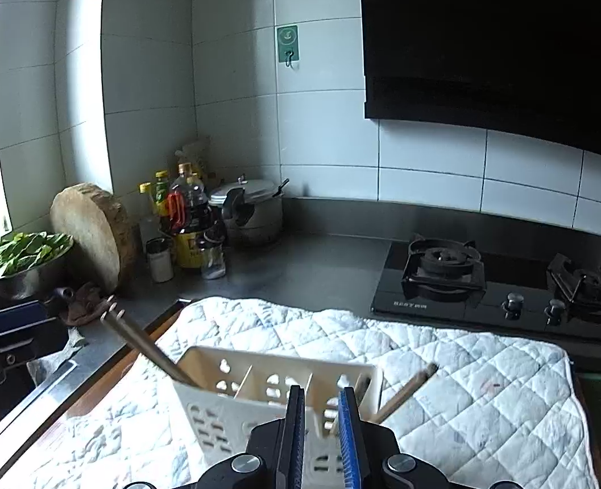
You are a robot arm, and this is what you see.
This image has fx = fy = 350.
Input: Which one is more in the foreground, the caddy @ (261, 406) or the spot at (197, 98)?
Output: the caddy @ (261, 406)
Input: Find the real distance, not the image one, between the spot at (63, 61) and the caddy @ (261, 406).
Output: about 115.0 cm
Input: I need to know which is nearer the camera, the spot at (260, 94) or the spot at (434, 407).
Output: the spot at (434, 407)
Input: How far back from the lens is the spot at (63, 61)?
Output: about 80.0 cm
